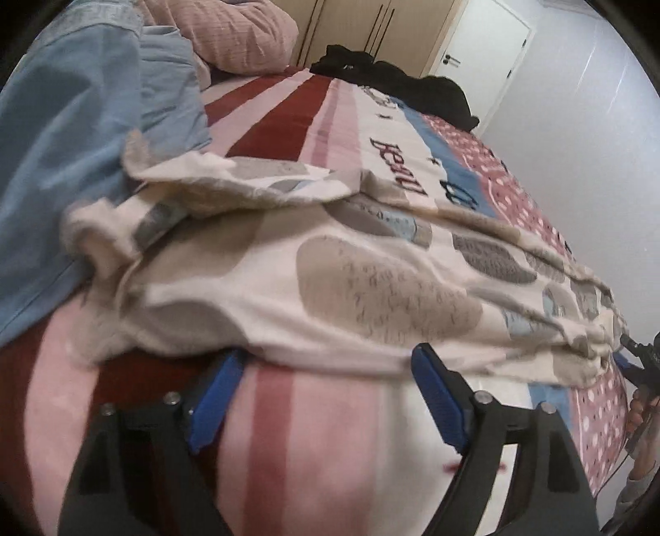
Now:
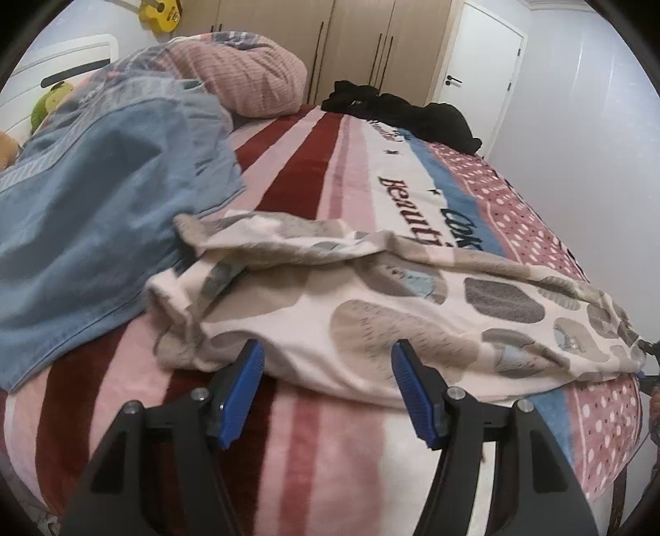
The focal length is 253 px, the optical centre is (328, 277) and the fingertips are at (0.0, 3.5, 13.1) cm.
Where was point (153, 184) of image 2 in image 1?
[78, 128]
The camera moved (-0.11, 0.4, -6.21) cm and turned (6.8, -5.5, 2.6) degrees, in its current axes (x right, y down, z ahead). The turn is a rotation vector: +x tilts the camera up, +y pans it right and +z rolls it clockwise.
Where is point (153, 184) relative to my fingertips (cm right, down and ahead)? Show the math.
In image 1: (78, 128)
Lens distortion: too large to triangulate
Estimated depth ~ 14.7 cm
Right of the camera ~ -13.2 cm
Down from the camera ~ -7.0 cm
Offset = (right, down, depth) - fingertips = (-13.2, -7.0, 14.7) - (0.0, 3.5, 13.1) = (-13.2, -10.5, 1.6) cm
Is that point where the fingertips would close? no
